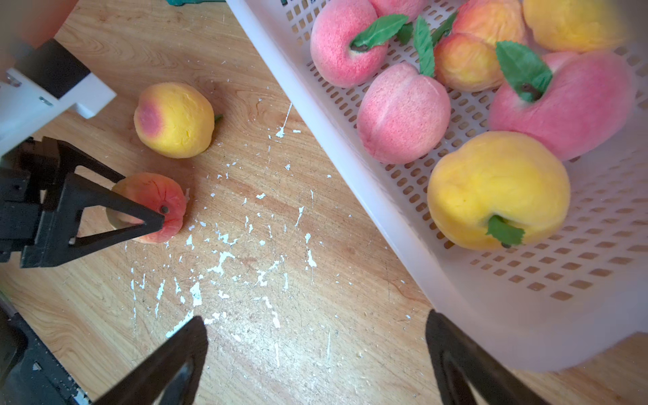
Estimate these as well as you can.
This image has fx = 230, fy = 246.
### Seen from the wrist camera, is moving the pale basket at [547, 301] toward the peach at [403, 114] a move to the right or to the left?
Left.

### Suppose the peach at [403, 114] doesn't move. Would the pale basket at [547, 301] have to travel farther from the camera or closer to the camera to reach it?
Farther.

